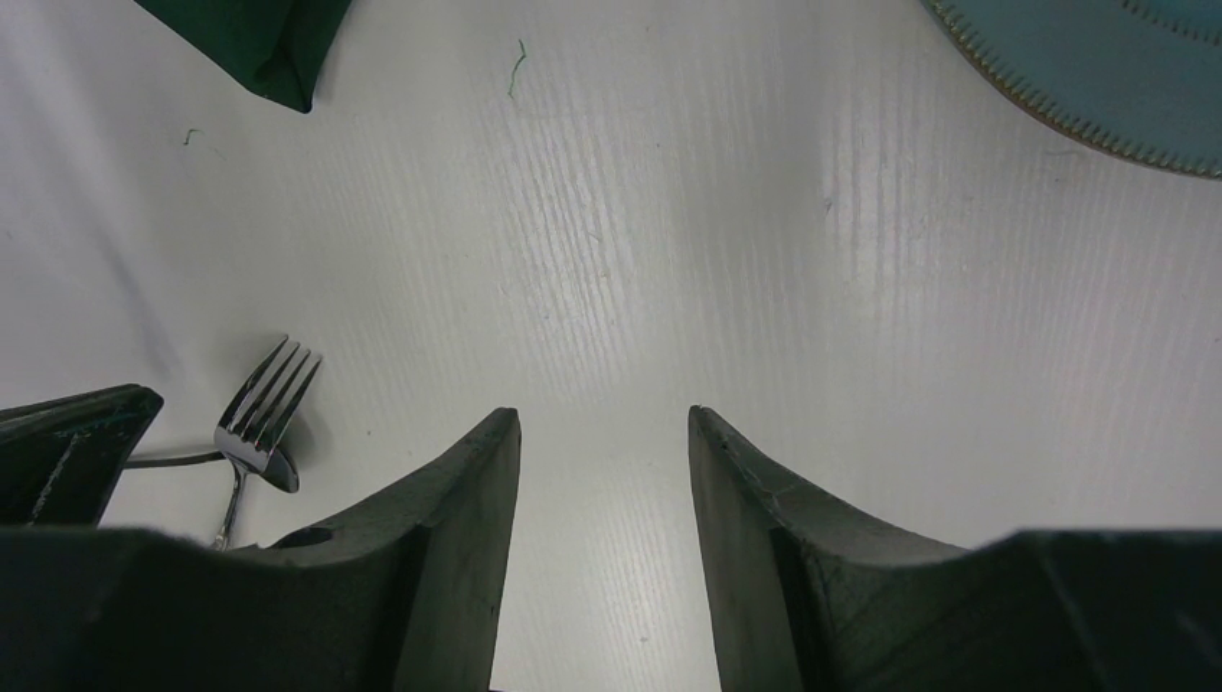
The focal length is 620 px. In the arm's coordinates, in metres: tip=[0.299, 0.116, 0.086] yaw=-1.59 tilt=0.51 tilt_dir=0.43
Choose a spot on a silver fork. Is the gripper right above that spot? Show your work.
Silver fork: pixel (257, 417)
Going straight down, the gripper lands at: (656, 303)
Offset right in the picture ≈ -0.171 m
Offset up in the picture ≈ -0.062 m
Picture right, in the arm's axes = (cos(yaw), sin(yaw)) = (cos(-1.59), sin(-1.59)) = (-0.019, -1.000)
Picture up, in the arm's axes = (-sin(yaw), cos(yaw)) = (1.000, -0.019)
Move = offset right × picture right + offset up × picture up = -0.171 × (-0.019, -1.000) + (-0.062) × (1.000, -0.019) = (-0.059, 0.172) m
Goal = tip + move = (0.299, 0.116) + (-0.059, 0.172) = (0.240, 0.288) m
Length of the move = √((-0.059)² + 0.172²) = 0.182 m
Lined up (within 0.02 m)? 0.182 ≥ 0.02, so no
